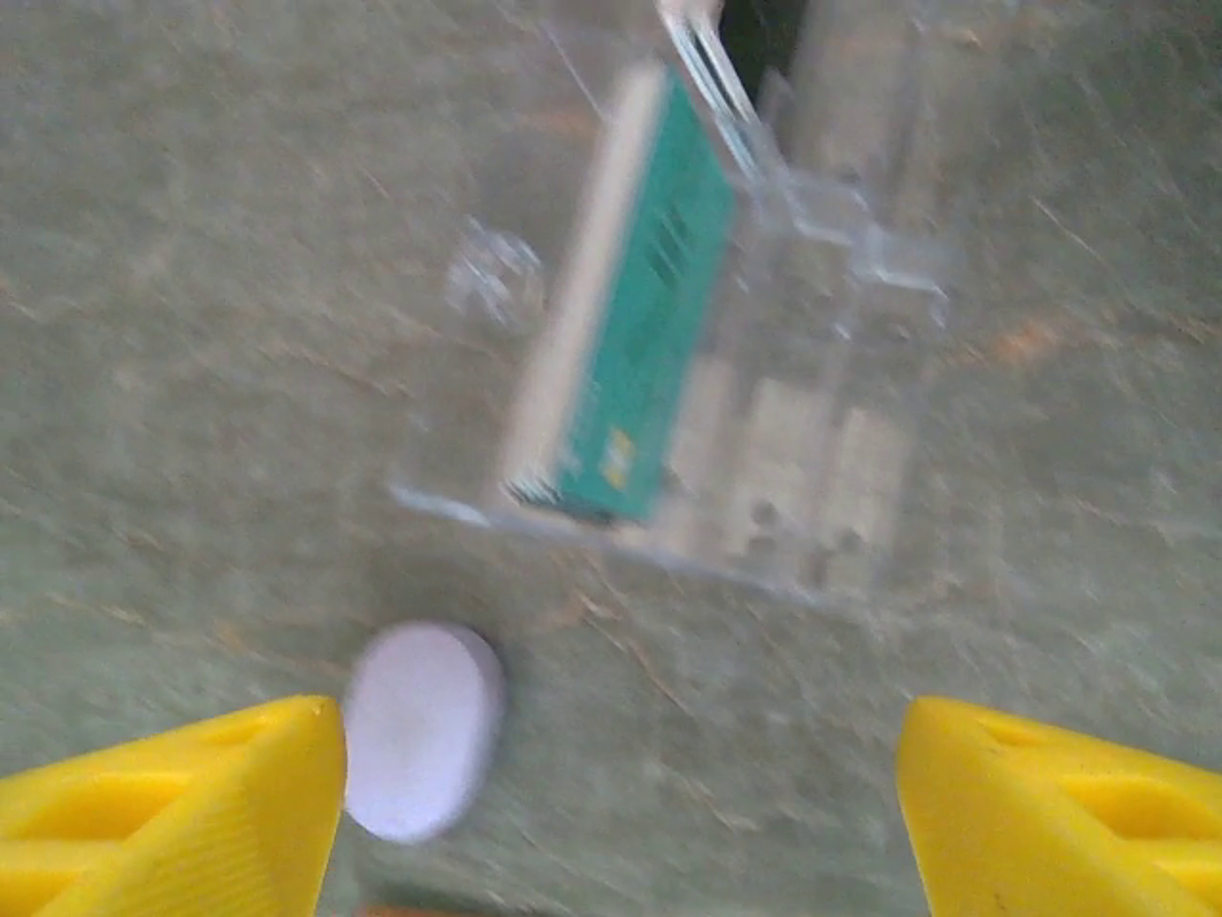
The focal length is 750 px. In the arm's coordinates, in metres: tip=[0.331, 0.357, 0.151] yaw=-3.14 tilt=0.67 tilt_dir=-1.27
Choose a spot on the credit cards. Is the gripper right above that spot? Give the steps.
Credit cards: at (648, 316)
Going straight down, the gripper lands at: (720, 652)
Gap right in the picture ≈ -0.006 m
Gap up in the picture ≈ 0.075 m
Picture right, in the arm's axes = (cos(yaw), sin(yaw)) = (cos(-3.14), sin(-3.14)) = (-1.000, -0.002)
Picture up, in the arm's axes = (-sin(yaw), cos(yaw)) = (0.002, -1.000)
Move = gap right * picture right + gap up * picture up = -0.006 * (-1.000, -0.002) + 0.075 * (0.002, -1.000) = (0.006, -0.075) m
New position = tip + move = (0.331, 0.357) + (0.006, -0.075) = (0.337, 0.282) m
Distance to move = sqrt(0.006^2 + (-0.075)^2) = 0.075 m
Lined up (within 0.02 m)? 0.075 >= 0.02, so no
